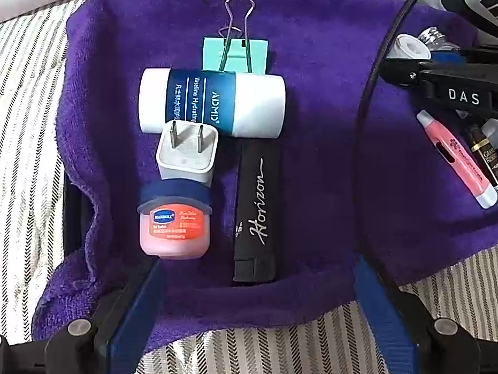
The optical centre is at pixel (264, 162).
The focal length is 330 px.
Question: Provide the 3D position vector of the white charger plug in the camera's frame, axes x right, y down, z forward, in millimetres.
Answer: (-35, -14, 151)

